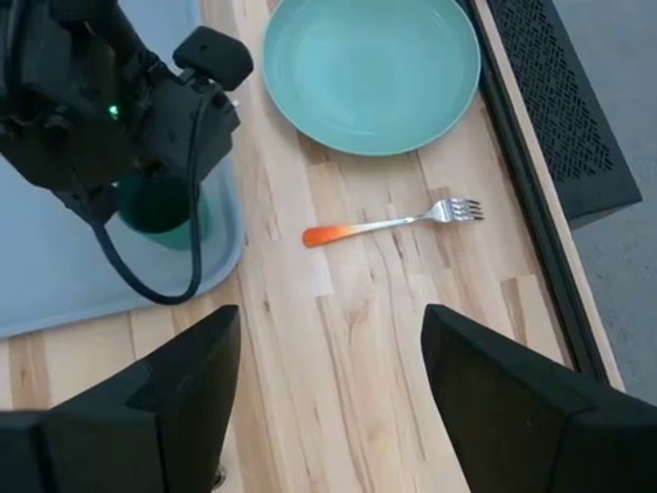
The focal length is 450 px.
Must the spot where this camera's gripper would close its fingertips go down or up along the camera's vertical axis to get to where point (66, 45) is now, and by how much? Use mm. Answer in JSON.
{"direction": "up", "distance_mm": 119}

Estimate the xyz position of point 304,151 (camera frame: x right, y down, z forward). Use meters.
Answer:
(-0.029, -0.111, 0.518)

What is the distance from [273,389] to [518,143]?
15.35 inches

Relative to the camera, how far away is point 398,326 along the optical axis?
0.482 metres

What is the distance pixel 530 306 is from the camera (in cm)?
49.8

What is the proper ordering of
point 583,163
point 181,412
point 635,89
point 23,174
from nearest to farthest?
1. point 181,412
2. point 23,174
3. point 583,163
4. point 635,89

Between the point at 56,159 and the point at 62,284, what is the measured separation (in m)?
0.283

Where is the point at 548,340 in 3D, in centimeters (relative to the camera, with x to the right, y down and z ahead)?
(23.2, 10.0, 49.1)

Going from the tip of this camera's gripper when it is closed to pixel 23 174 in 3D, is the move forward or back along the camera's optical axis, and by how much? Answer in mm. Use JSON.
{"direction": "forward", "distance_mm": 114}

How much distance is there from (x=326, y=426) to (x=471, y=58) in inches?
17.58

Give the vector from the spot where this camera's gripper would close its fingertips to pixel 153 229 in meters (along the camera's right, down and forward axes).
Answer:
(-0.158, -0.034, 0.276)

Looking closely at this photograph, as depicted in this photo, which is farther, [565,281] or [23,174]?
[565,281]

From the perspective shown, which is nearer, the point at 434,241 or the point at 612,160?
the point at 434,241

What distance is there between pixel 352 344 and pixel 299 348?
5.7 centimetres

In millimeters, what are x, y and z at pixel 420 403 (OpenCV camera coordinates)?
(94, 162, 466)

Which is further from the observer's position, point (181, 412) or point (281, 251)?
point (281, 251)

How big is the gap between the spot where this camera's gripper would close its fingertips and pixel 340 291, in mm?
377

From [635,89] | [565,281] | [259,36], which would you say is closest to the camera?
[565,281]

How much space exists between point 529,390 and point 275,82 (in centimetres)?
50.5

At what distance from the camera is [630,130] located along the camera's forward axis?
1.492 m

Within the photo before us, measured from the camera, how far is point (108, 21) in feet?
0.786

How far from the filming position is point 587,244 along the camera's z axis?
138.6 cm

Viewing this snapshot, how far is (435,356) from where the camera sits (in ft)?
0.329

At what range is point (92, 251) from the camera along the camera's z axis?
0.464 meters

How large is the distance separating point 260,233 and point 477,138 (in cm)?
27.8

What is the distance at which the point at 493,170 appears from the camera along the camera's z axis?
0.531m

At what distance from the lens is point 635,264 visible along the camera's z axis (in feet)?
4.553
